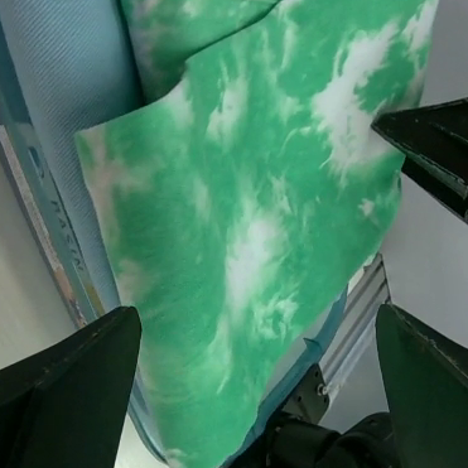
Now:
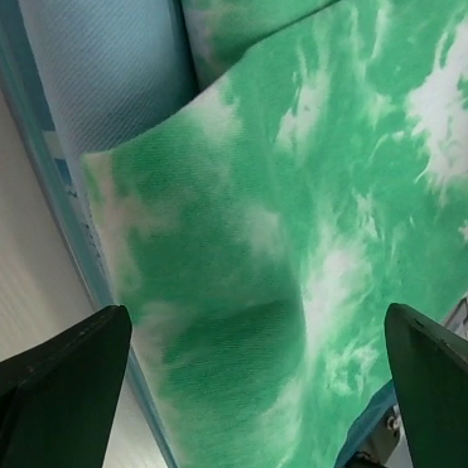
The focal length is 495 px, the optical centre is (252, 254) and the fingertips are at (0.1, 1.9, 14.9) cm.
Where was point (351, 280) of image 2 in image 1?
[272, 245]
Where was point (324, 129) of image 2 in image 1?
[244, 124]
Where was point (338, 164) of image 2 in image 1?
[256, 152]
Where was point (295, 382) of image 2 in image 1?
[226, 317]
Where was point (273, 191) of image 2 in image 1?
[204, 171]
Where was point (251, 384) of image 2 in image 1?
[200, 325]
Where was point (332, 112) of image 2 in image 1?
[250, 111]
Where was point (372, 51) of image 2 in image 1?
[281, 62]
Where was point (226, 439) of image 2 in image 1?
[184, 372]
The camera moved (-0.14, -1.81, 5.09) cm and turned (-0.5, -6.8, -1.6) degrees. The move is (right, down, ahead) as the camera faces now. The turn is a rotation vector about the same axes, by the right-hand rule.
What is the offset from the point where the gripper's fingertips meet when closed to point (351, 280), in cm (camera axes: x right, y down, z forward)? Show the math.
In image 1: (272, 245)
Lens distortion: small
Without the rotation = (272, 245) rotated by (0.5, 6.8, 1.6) degrees = (332, 242)
Parallax in y = 242 - 280 = -38 px
Pixels from centre = 242 - 254 = -12 px
Depth = (focal length * move down - pixels from centre * move ahead) / parallax = (495 * (-1.81) - (-12) * 5.09) / (-38) = (-895.95 - (-61.08)) / (-38) = -834.87 / (-38) = 22.0 cm
Right of the camera = (x - centre x) * depth / focal length = (351 - 252) * 22.0 / 495 = 4.4 cm
Down from the camera = (y - centre y) * depth / focal length = (280 - 254) * 22.0 / 495 = 1.2 cm
From the fingertips = (right, down, depth) - fingertips = (4.4, 1.2, 22.0) - (0.1, 1.9, 14.9) = (4.3, -0.7, 7.1) cm
Between the fingers? no
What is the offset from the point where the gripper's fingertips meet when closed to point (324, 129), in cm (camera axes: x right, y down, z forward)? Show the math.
In image 1: (244, 124)
Lens distortion: small
Without the rotation = (244, 124) rotated by (0.5, 6.8, 1.6) degrees = (307, 119)
Parallax in x = 307 - 324 = -17 px
Pixels from centre = 307 - 252 = 55 px
Depth = (focal length * move right - pixels from centre * move ahead) / parallax = (495 * (-0.14) - 55 * 5.09) / (-17) = (-69.3 - 279.95) / (-17) = -349.25 / (-17) = 20.5 cm
Right of the camera = (x - centre x) * depth / focal length = (324 - 252) * 20.5 / 495 = 3.0 cm
Down from the camera = (y - centre y) * depth / focal length = (129 - 254) * 20.5 / 495 = -5.2 cm
From the fingertips = (right, down, depth) - fingertips = (3.0, -5.2, 20.5) - (0.1, 1.9, 14.9) = (2.9, -7.1, 5.6) cm
Between the fingers? no
